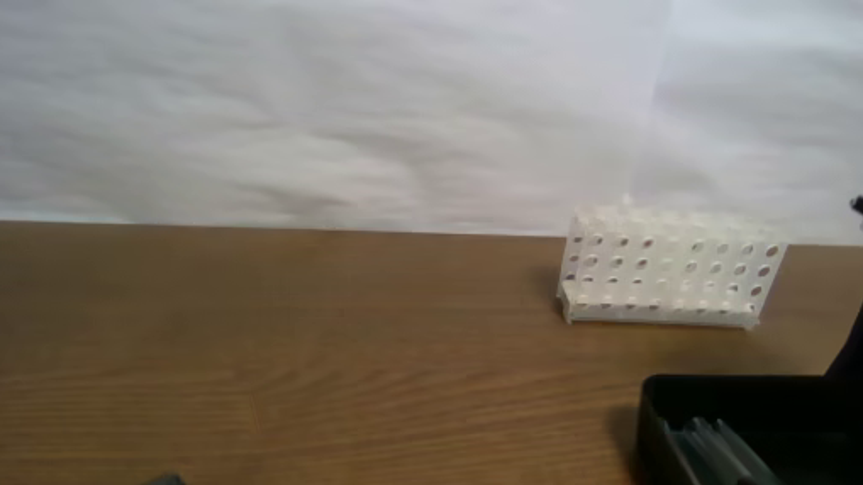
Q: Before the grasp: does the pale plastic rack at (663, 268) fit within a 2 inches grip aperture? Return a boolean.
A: false
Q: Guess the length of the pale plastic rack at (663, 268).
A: approx. 7.5 inches
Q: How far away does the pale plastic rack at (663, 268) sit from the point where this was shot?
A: approx. 18.7 inches
